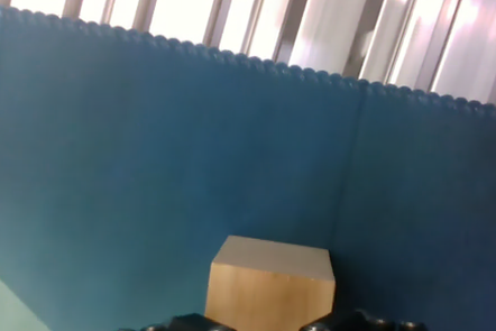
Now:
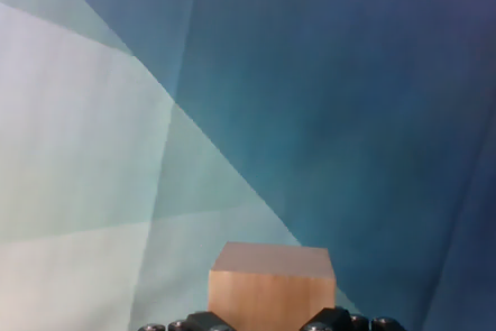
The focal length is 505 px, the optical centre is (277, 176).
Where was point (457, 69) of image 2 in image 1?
hidden
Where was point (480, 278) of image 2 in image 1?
out of view
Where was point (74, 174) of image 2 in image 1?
out of view
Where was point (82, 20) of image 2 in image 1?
out of view
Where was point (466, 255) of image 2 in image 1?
out of view
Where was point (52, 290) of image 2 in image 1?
out of view
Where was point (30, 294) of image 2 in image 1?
out of view
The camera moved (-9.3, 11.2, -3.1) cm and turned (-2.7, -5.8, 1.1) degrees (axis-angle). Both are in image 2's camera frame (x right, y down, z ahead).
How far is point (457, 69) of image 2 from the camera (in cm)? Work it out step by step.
Same point in image 1: hidden, so can't triangulate
Depth ≈ 33.2 cm
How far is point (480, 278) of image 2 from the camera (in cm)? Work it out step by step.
Same point in image 1: out of view, so can't triangulate
Depth ≈ 35.0 cm
